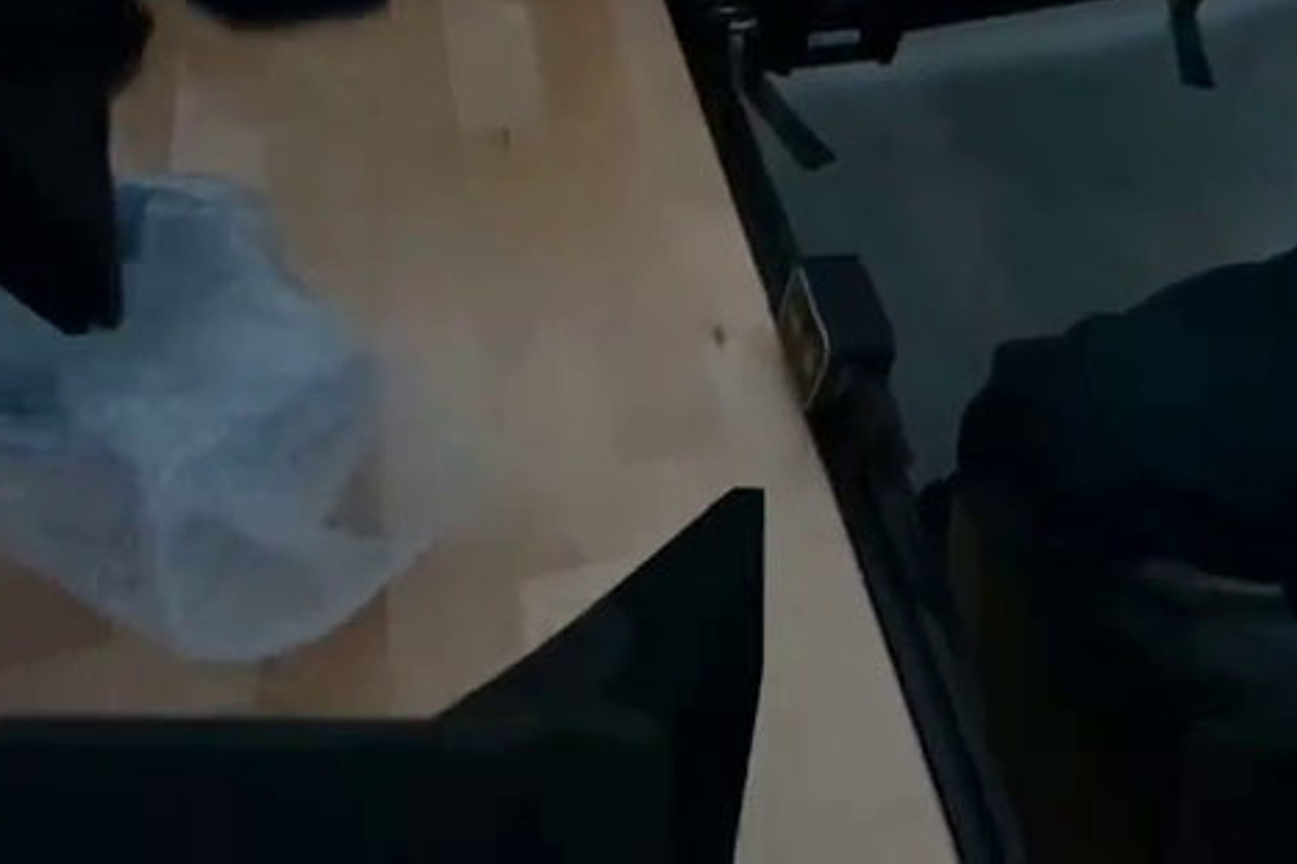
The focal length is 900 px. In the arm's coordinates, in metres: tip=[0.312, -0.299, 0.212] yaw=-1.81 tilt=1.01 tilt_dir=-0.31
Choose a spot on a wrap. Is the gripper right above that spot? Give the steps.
Wrap: pixel (156, 459)
Where the gripper would land: (728, 848)
Error right in the image ≈ -0.158 m
Error up in the image ≈ 0.071 m
Image right, in the arm's axes = (cos(yaw), sin(yaw)) = (cos(-1.81), sin(-1.81)) = (-0.237, -0.972)
Image up, in the arm's axes = (-sin(yaw), cos(yaw)) = (0.972, -0.237)
Move = error right * image right + error up * image up = -0.158 * (-0.237, -0.972) + 0.071 * (0.972, -0.237) = (0.106, 0.137) m
New position = tip + move = (0.312, -0.299) + (0.106, 0.137) = (0.418, -0.162) m
Distance to move = sqrt(0.106^2 + 0.137^2) = 0.173 m
Lined up (within 0.02 m)? 0.173 >= 0.02, so no
